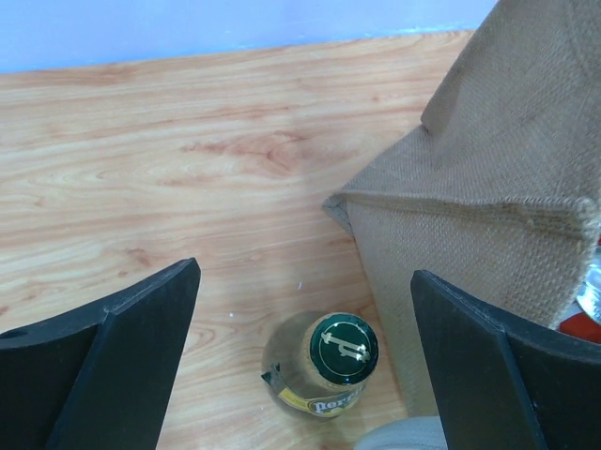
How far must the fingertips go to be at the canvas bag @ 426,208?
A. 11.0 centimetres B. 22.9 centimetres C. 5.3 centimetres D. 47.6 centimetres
A
